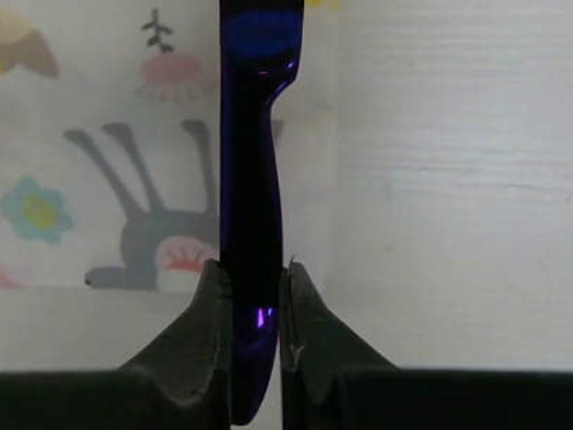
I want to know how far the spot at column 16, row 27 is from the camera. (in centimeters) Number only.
16.4
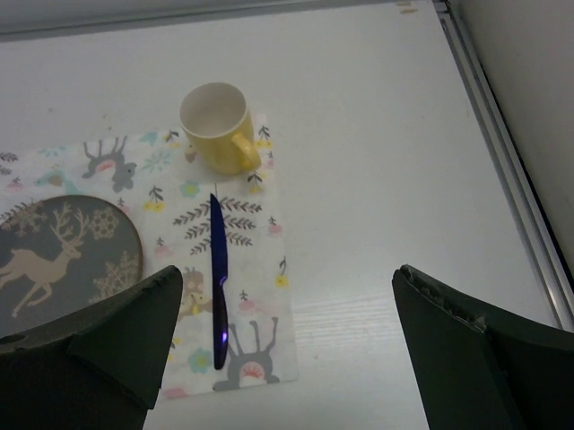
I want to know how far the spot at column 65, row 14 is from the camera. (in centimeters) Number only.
61.3
